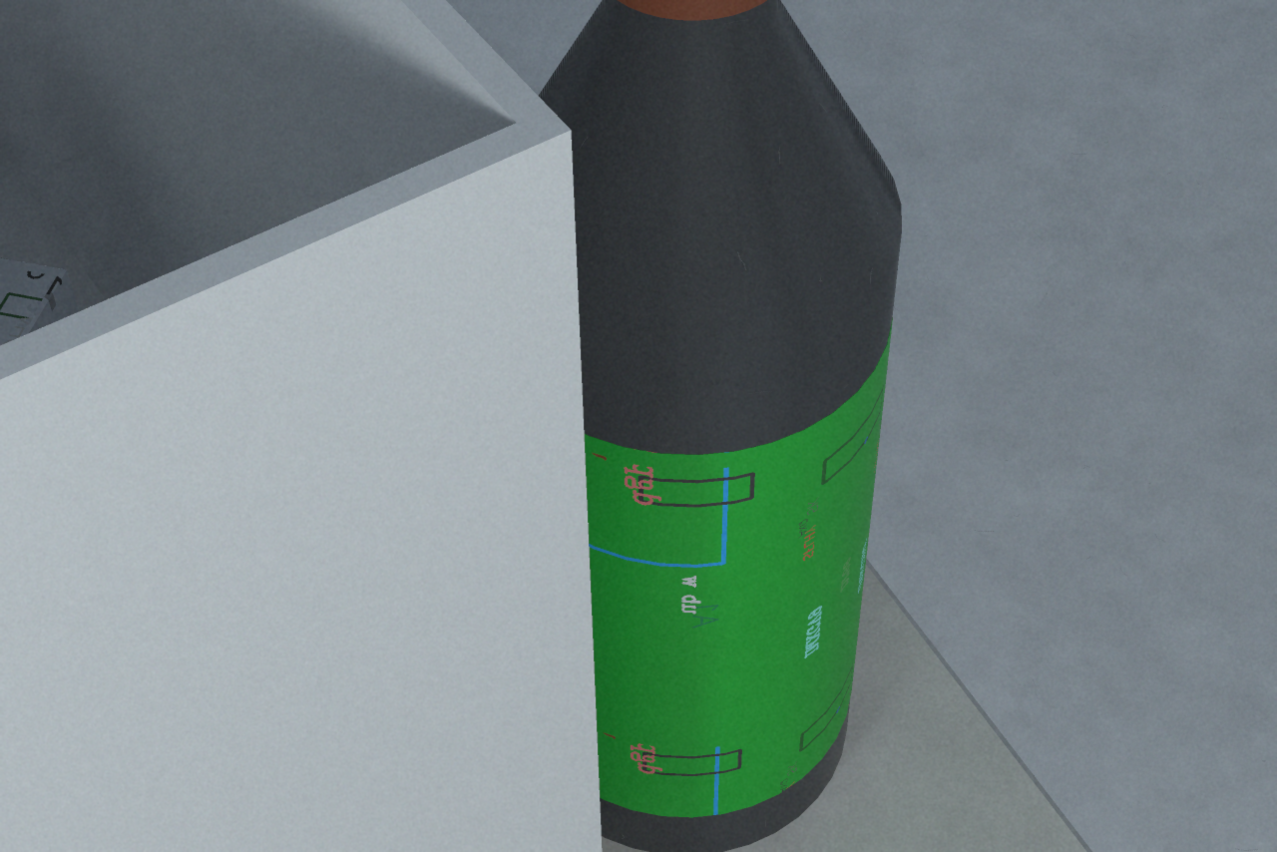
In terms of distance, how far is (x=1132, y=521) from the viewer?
1.514 metres

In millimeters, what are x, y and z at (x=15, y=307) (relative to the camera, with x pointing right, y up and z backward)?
(-126, 24, -449)

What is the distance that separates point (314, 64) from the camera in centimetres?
32.6

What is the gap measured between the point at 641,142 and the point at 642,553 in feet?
0.262

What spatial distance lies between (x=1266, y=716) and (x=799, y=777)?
1.038 m

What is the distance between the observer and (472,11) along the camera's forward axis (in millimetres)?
1887

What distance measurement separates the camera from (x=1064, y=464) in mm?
1548

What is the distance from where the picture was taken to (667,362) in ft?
1.118

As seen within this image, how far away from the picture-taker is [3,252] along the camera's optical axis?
565 mm

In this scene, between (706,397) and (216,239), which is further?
(216,239)

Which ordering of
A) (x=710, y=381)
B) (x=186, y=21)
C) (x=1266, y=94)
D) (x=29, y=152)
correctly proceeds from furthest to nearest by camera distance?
(x=1266, y=94) → (x=29, y=152) → (x=186, y=21) → (x=710, y=381)

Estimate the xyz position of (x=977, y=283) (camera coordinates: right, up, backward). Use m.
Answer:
(0.255, 0.107, -1.666)

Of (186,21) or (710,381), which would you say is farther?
(186,21)

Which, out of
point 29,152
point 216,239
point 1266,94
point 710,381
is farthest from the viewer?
point 1266,94

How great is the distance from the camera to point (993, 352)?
1.619 meters

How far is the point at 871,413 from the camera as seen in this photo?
0.377m

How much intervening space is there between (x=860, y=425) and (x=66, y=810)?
147 mm

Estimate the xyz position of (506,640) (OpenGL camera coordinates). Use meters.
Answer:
(-0.020, -0.032, -0.332)

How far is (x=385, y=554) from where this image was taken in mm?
301

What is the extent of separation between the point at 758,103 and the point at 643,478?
68 mm

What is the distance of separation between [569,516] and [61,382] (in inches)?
3.68

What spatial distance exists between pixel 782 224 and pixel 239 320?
0.106 m
